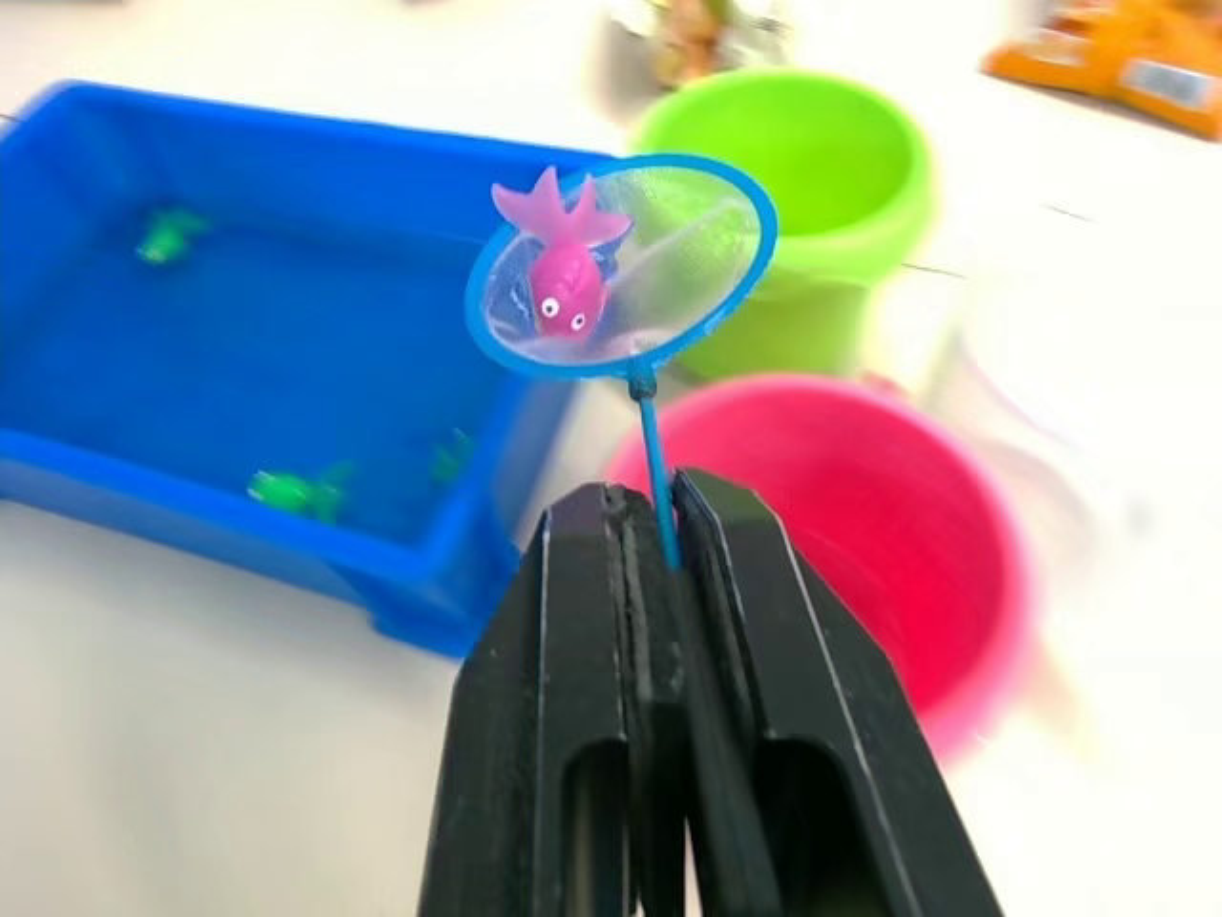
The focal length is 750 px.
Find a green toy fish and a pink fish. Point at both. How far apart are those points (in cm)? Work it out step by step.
Green toy fish: at (172, 230), depth ≈ 38.6 cm
Pink fish: at (566, 277), depth ≈ 17.2 cm
Gap across the image ≈ 23.1 cm
Depth gap = 38.6 - 17.2 = 21.4 cm
Straight-line distance = √(gap across the image² + depth gap²) = √(23.1² + 21.4²) = 31.5 cm
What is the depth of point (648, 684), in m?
0.061
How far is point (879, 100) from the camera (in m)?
0.279
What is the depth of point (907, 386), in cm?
31.4
